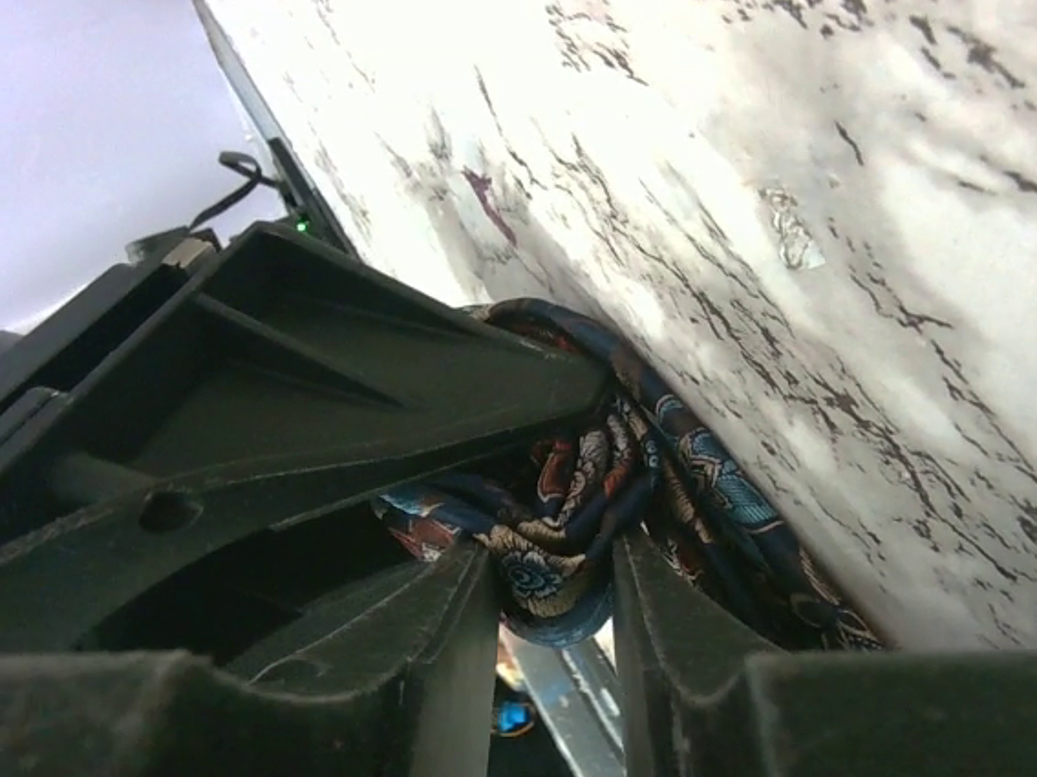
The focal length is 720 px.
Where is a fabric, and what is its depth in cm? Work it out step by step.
Position in the image: (644, 467)
Opposite edges: (521, 636), (716, 440)
Size in the image = sqrt((716 - 521)^2 + (636 - 440)^2) = 276 px
Actual size ≈ 5.3 cm
Depth = focal length * actual size / size in the image = 720 * 5.3 / 276 = 13.8 cm
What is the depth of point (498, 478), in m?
0.147
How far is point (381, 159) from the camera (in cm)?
26.7
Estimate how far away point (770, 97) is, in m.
0.079
